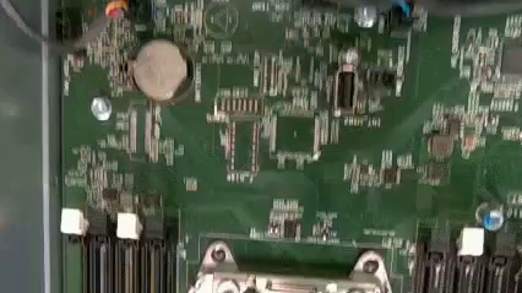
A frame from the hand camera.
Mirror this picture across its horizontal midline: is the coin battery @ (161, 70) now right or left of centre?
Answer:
Left.
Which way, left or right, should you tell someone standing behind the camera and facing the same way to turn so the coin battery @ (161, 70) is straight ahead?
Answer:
Left.
